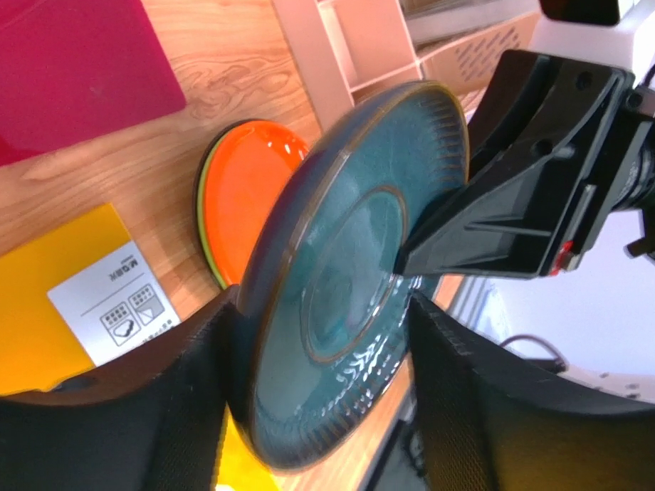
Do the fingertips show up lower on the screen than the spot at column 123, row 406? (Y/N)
N.
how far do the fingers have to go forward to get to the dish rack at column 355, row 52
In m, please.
Around 0.368 metres.
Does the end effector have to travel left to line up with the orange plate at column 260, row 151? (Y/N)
Y.
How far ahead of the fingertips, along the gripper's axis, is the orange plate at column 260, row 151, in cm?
Around 19.6 centimetres.
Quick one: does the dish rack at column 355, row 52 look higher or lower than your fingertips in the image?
Higher.
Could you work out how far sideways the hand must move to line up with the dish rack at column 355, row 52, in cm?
Right 2.8 centimetres.
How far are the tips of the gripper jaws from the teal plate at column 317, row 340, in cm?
Around 1.7 centimetres.
